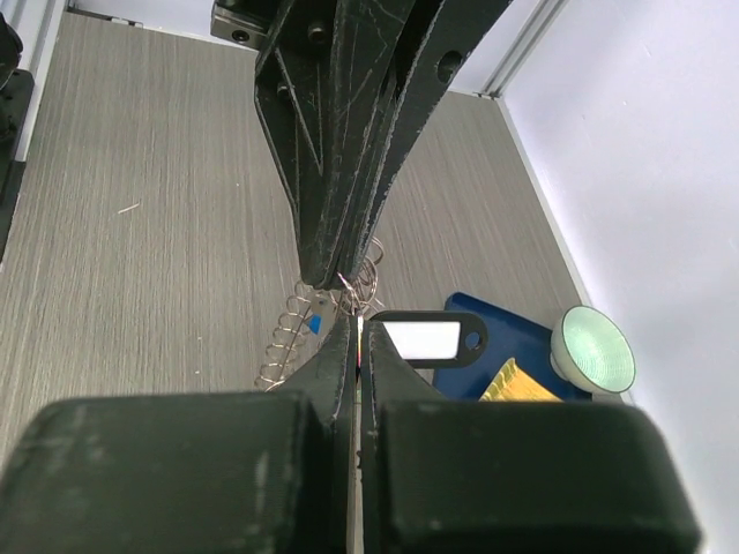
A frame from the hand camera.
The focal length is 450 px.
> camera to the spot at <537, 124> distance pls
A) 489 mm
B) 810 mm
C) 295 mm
B
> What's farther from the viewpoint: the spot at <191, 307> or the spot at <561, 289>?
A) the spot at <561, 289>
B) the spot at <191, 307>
A
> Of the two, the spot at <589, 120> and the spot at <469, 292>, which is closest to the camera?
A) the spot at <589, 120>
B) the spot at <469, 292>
B
